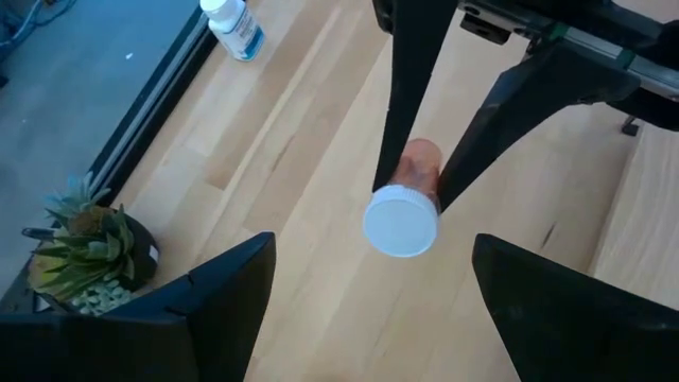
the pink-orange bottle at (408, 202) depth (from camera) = 118 mm.
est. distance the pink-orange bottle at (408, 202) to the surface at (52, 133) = 2393 mm.
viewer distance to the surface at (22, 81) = 2068 mm.
